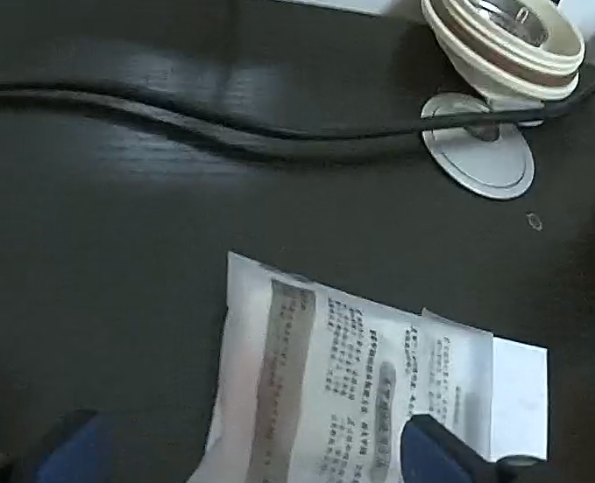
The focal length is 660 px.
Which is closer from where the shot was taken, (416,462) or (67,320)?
(416,462)

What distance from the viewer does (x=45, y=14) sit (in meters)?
0.258

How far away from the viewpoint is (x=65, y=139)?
226 mm

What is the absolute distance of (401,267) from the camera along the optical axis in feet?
0.783

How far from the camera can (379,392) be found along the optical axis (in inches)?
7.72

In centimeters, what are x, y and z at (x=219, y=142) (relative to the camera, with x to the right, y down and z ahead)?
(-2.9, -3.8, 24.5)

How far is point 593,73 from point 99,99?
11.18 inches

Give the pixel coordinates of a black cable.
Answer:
(111, 90)

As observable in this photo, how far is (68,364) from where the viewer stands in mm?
184

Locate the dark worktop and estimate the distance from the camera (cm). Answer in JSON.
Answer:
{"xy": [42, 242], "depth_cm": 20.2}

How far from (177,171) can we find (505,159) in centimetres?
14.8

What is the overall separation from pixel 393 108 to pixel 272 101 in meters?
0.056

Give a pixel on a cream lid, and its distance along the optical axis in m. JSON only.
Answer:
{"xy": [506, 37], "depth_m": 0.275}

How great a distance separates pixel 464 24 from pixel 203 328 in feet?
0.607

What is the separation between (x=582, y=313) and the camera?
254 millimetres

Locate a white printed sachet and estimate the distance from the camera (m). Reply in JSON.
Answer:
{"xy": [340, 400], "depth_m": 0.189}

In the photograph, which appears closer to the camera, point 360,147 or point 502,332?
point 502,332

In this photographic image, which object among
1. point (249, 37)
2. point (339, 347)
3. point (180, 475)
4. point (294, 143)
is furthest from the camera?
point (249, 37)

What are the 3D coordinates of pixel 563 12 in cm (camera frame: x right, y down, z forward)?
(15.8, -13.5, 34.7)

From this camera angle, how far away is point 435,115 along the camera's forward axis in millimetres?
287

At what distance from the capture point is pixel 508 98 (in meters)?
0.298

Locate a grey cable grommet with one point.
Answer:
[480, 155]
